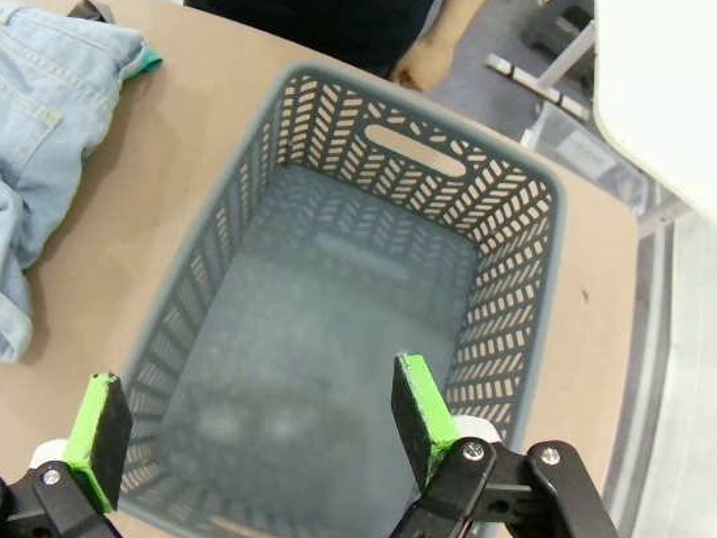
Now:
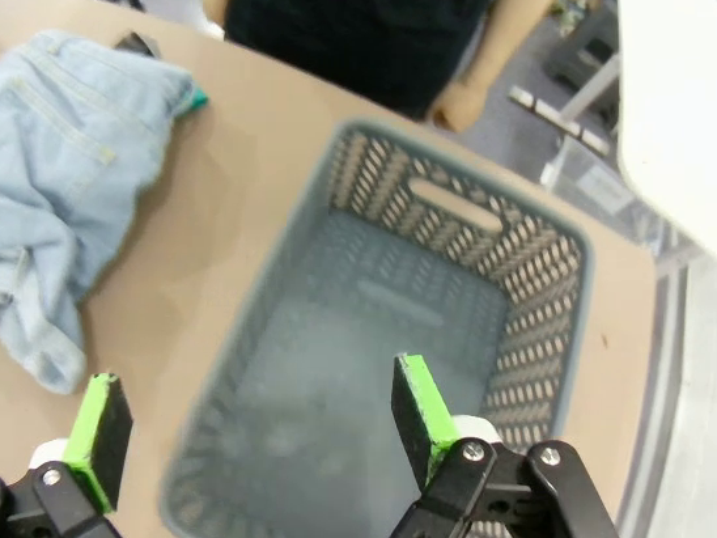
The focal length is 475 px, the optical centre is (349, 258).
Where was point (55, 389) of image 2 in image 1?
[2, 358]
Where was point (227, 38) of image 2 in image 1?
[186, 4]
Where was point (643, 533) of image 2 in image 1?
[635, 504]
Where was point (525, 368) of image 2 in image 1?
[495, 319]
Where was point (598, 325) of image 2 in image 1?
[577, 279]
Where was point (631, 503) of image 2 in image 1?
[621, 472]
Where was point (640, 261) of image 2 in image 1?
[619, 214]
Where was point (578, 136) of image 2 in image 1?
[558, 102]
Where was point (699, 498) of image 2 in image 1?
[692, 465]
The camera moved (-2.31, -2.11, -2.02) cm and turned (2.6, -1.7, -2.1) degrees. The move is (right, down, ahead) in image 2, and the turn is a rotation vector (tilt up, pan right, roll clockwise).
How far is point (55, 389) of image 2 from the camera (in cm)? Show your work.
Same point in image 1: (2, 358)
Lens distortion: too large to triangulate
Estimated depth ≈ 29.9 cm
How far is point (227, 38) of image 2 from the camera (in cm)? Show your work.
Same point in image 1: (186, 4)
Lens distortion: too large to triangulate
Estimated depth ≈ 64.2 cm
